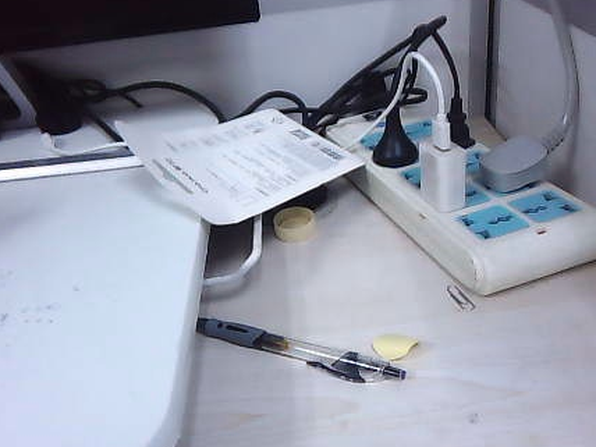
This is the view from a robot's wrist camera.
Is the pen at (301, 348) more than 70 cm from where the picture was taken?
A. Yes
B. No
Answer:
B
What distance is there between the power strip at (482, 194) and the spot at pixel (361, 34)?
A. 24.1 cm
B. 41.7 cm
Answer:
A
Which object has the greater depth, the spot at pixel (49, 403) or the paper sheet at (244, 165)?
A. the paper sheet at (244, 165)
B. the spot at pixel (49, 403)
Answer:
A
camera to the power strip at (482, 194) distance pls
A. 25.2 cm
B. 42.8 cm
Answer:
B
What's the length of the vector from the pen at (301, 348) to the paper sheet at (244, 165)?
A. 29.7 cm
B. 15.6 cm
Answer:
B
Of the spot at pixel (36, 442) and the spot at pixel (361, 34), is the latter farther from the camera?
A. Yes
B. No
Answer:
A
which is deeper the spot at pixel (301, 219) or the spot at pixel (35, 300)
A. the spot at pixel (301, 219)
B. the spot at pixel (35, 300)
Answer:
A
